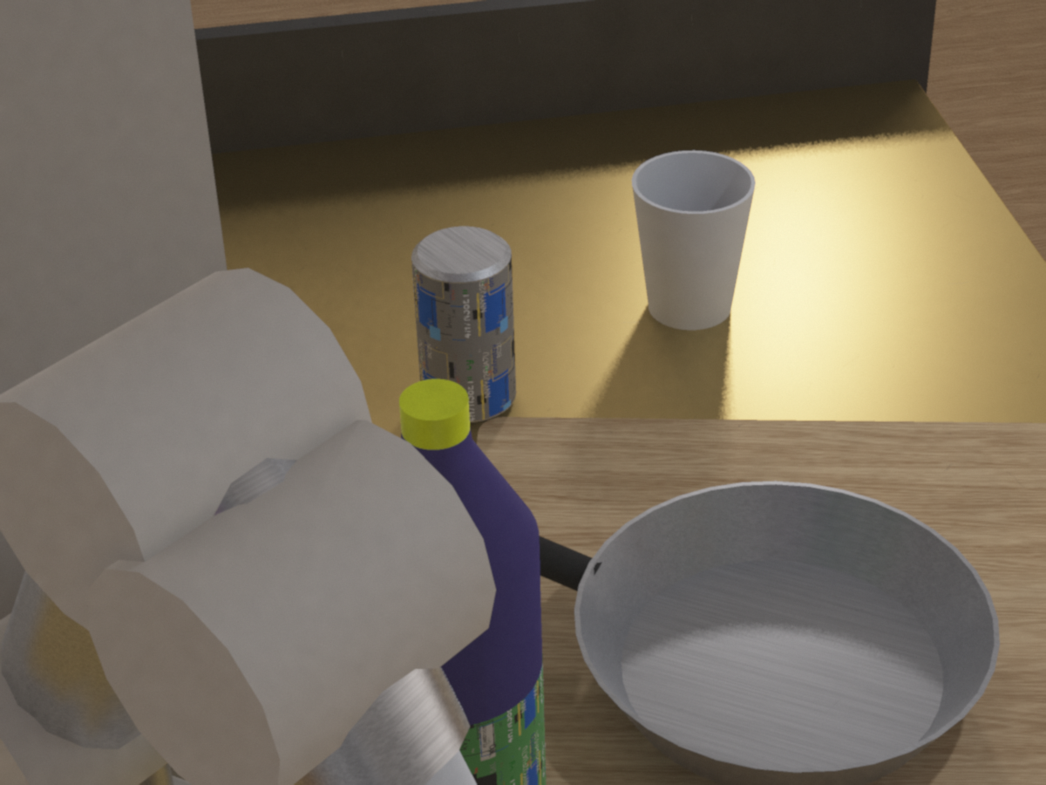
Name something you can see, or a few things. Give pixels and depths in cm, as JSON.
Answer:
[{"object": "cup", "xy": [689, 241], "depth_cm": 137.9}]

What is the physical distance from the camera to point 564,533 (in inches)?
49.55

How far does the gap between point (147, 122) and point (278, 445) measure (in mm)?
212

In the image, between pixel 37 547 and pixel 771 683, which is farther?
pixel 771 683

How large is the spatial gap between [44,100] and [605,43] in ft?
2.887

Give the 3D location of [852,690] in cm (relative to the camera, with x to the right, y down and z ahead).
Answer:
(18.9, 17.1, 113.5)

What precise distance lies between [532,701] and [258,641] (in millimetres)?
291

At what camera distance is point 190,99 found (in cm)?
86.5

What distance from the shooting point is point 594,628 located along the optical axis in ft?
3.750

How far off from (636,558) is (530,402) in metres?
0.209

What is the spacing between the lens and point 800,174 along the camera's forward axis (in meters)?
1.610

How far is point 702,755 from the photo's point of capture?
1045 mm

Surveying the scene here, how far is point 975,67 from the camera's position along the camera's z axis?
354.2cm

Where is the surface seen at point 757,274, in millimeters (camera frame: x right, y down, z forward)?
(177, -89, 1493)

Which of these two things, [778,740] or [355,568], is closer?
[355,568]

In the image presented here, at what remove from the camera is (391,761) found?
0.714m

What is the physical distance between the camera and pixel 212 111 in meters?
1.639

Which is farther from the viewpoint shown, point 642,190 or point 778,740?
point 642,190
